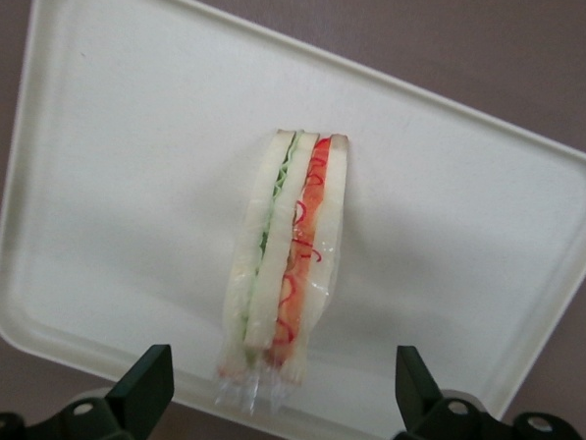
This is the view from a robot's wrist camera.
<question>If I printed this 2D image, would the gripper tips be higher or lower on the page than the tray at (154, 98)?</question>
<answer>Lower.</answer>
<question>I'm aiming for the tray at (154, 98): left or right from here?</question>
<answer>Left.</answer>
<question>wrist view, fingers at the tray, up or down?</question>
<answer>Up.</answer>
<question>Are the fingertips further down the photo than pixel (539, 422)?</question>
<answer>No.</answer>
